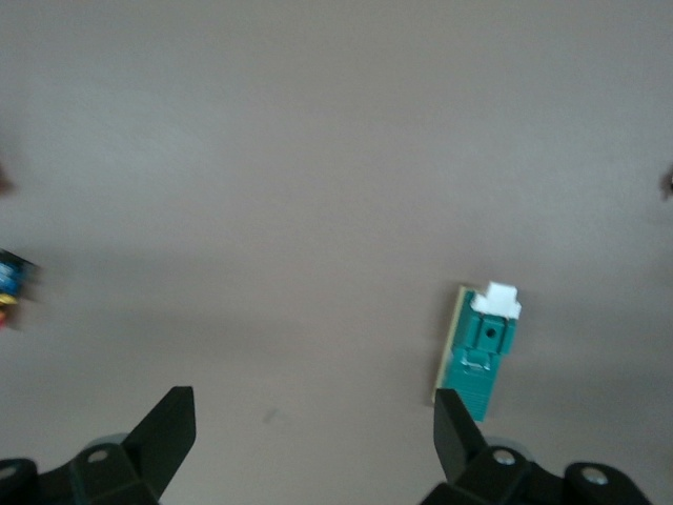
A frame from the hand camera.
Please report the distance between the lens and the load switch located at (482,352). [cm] 37.2 cm
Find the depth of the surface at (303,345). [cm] 41.4 cm
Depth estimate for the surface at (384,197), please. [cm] 39.7 cm
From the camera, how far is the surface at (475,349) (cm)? 36.9 cm
